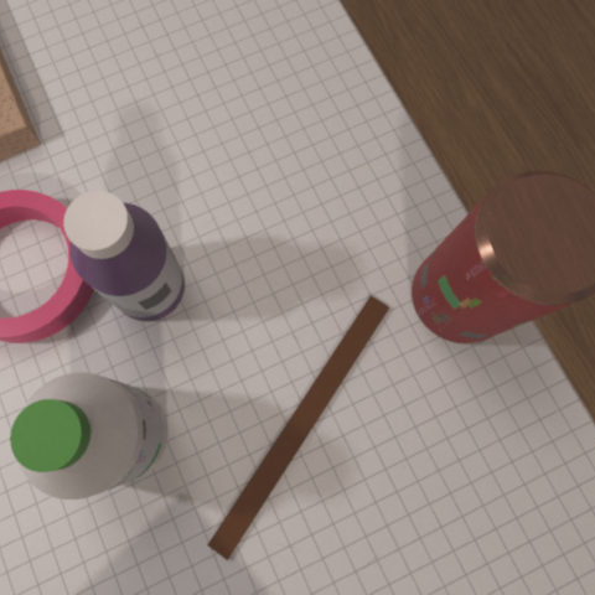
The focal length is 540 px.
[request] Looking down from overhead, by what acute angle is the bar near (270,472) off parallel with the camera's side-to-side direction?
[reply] 57 degrees
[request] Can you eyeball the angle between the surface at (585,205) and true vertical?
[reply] 90 degrees
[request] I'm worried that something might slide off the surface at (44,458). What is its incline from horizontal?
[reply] 0 degrees
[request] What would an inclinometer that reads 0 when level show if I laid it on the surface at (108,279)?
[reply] 63 degrees
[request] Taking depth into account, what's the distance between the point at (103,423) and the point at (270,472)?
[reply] 5 in
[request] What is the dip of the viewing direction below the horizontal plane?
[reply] 76 degrees
